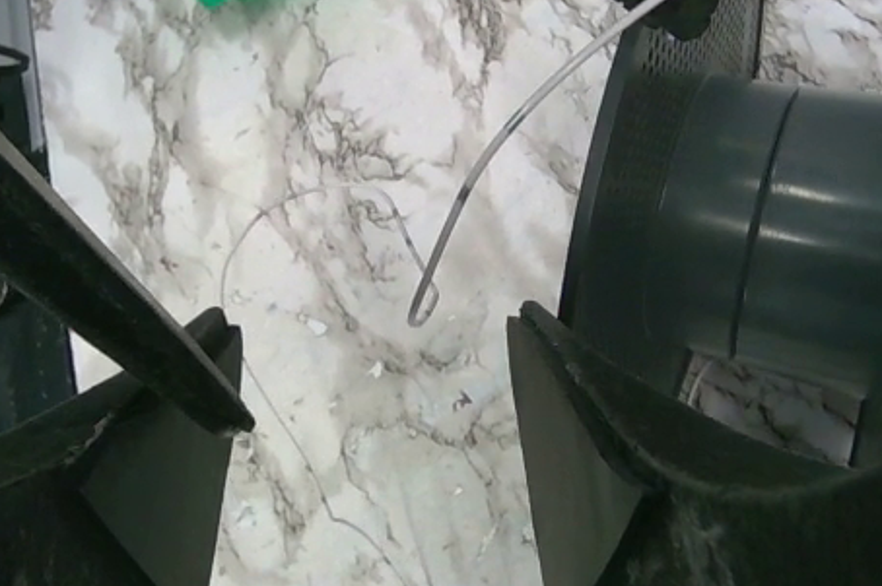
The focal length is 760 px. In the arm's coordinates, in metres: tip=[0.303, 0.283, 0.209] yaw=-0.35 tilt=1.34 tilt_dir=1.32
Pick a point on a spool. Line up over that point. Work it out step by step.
Spool: at (805, 233)
Spot straight below the gripper: (378, 320)
Offset right in the picture ≈ 0.084 m
Offset up in the picture ≈ 0.026 m
Picture right, in the arm's axes = (cos(yaw), sin(yaw)) = (cos(-0.35), sin(-0.35)) = (0.939, -0.343)
Picture up, in the arm's axes = (-sin(yaw), cos(yaw)) = (0.343, 0.939)
Move = offset right × picture right + offset up × picture up = 0.084 × (0.939, -0.343) + 0.026 × (0.343, 0.939) = (0.088, -0.004) m
New position = tip + move = (0.303, 0.283) + (0.088, -0.004) = (0.391, 0.279) m
Length of the move = √(0.088² + (-0.004)²) = 0.088 m
Lined up already (within 0.02 m)? 0.088 ≥ 0.02, so no
